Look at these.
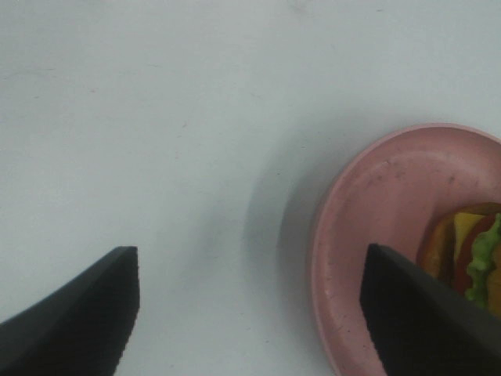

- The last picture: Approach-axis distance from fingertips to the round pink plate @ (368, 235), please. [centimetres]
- Roughly 13.6cm
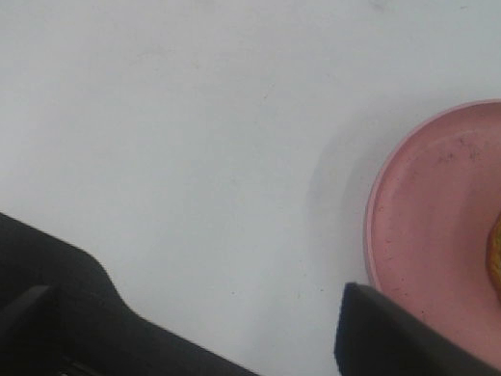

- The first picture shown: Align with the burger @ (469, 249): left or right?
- Right
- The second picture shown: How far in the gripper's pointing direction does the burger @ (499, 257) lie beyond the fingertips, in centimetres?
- Roughly 16.6cm
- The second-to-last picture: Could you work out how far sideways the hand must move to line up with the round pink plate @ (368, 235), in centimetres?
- Right 8.5cm
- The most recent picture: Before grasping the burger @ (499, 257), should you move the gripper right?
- Yes
